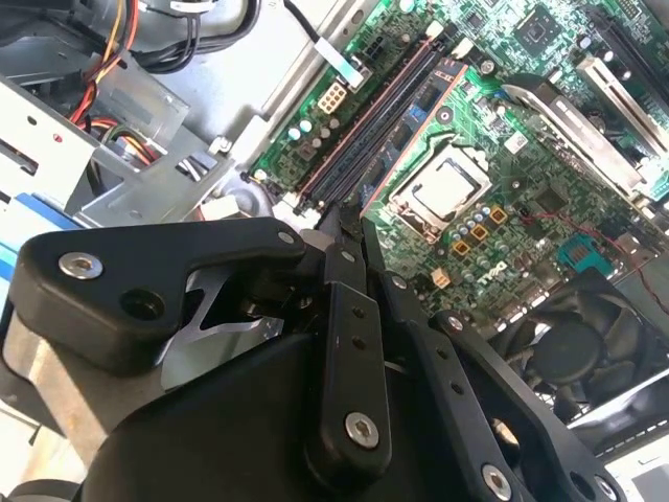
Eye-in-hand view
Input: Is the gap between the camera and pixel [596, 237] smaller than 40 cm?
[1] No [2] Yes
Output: 2
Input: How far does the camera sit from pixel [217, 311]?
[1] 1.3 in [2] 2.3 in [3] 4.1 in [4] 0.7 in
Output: 3
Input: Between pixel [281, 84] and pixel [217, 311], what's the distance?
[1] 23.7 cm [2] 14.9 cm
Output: 1
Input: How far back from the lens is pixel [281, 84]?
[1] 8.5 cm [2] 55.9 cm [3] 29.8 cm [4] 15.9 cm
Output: 3
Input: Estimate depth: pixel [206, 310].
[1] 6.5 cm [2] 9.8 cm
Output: 2
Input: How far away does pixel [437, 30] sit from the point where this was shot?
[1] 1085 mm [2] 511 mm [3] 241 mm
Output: 3
